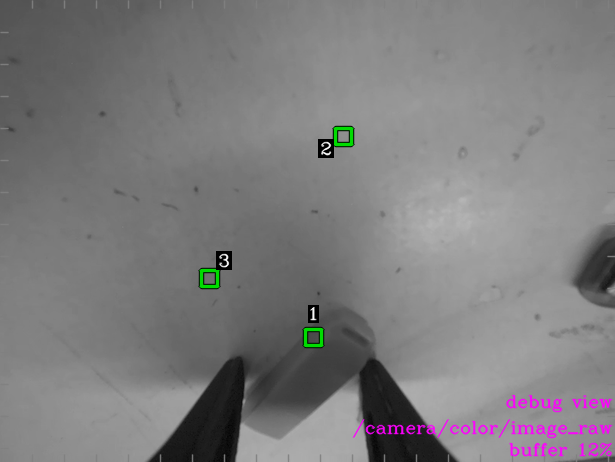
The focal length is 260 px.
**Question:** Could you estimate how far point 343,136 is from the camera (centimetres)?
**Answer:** 6.2 cm

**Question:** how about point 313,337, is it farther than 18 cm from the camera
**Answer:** no

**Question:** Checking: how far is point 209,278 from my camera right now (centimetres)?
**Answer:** 7.9 cm

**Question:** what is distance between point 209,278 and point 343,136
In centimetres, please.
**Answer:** 5.5 cm

